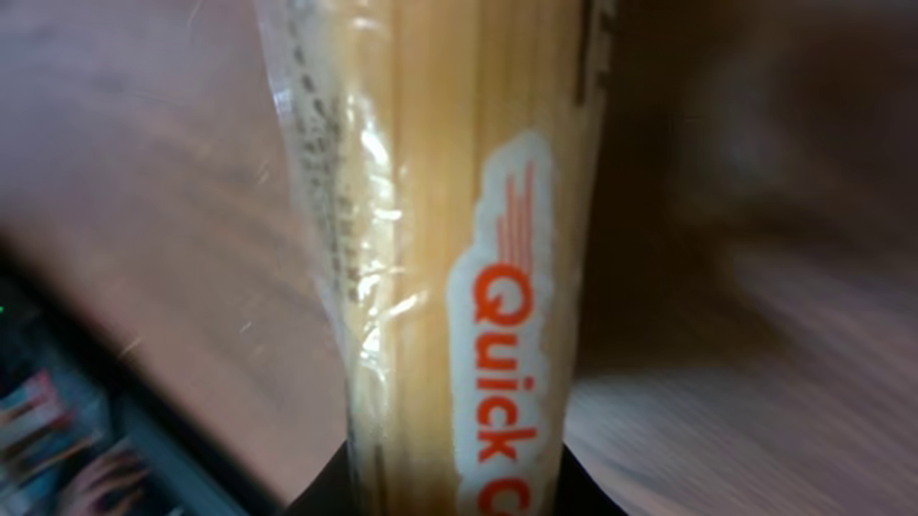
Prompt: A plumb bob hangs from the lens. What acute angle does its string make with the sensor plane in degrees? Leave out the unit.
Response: 52

